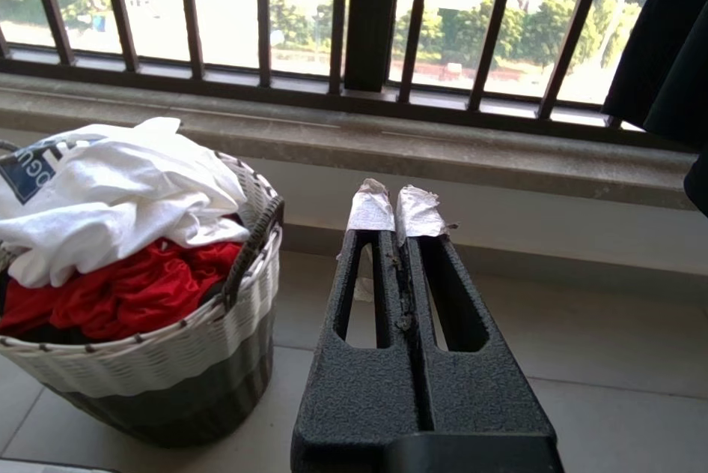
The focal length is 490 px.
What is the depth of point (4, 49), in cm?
91.5
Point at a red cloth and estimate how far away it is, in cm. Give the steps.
Position in the image: (121, 300)
Edge pixels: (112, 264), (131, 335)
Size in the image = √((131 − 112)² + (335 − 264)²) = 73 px
True size ≈ 7.4 cm
Distance = focal length × true size / size in the image = 490 × 7.4 / 73 = 49.7 cm
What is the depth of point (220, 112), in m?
0.929
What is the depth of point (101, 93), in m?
0.940
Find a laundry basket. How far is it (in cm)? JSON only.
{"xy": [171, 383], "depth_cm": 55.0}
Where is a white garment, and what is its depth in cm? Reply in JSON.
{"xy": [108, 188], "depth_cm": 50.3}
